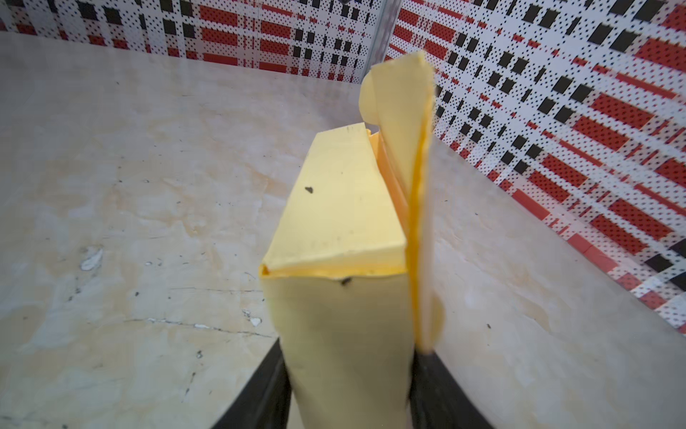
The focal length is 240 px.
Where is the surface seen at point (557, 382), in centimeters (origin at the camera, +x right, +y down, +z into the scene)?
(17.8, 13.9, 20.4)

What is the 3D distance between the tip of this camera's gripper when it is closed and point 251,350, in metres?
0.09

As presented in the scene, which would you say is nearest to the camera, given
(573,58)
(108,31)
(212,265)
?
(212,265)

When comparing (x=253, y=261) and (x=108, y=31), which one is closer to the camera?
(x=253, y=261)

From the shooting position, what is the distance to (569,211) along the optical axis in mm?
426

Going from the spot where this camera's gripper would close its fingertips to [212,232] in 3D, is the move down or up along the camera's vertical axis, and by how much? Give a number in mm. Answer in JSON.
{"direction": "up", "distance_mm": 31}

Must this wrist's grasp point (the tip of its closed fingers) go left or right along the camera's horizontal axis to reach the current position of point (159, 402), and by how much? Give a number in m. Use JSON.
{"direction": "left", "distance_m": 0.100}

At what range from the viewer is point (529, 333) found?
232mm

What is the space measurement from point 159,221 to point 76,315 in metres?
0.08

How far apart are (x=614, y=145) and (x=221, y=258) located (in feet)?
1.82

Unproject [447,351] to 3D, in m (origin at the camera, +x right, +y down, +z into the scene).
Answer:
(0.081, 0.108, 0.195)

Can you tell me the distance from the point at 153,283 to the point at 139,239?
41 millimetres

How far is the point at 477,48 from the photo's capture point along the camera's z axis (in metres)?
0.50

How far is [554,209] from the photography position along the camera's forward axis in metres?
0.44

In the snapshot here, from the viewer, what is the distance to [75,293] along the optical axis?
5.93 inches

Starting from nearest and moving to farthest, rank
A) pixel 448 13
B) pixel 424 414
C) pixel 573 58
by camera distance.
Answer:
pixel 424 414 < pixel 573 58 < pixel 448 13

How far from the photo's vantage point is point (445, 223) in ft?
1.05

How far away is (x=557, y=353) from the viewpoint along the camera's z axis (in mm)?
225

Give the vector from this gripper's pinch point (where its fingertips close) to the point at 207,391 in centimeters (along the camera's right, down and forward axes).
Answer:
(-7.9, 4.7, 4.2)

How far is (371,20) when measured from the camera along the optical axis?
63.7cm

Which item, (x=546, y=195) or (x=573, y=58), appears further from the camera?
(x=546, y=195)

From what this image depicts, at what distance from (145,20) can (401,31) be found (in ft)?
1.83

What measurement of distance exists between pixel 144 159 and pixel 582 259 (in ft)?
1.90

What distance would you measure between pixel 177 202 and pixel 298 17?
0.53m

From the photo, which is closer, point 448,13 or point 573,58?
point 573,58

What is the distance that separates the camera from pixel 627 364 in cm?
24.1

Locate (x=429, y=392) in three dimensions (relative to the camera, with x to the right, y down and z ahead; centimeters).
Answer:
(2.3, 4.9, 6.8)
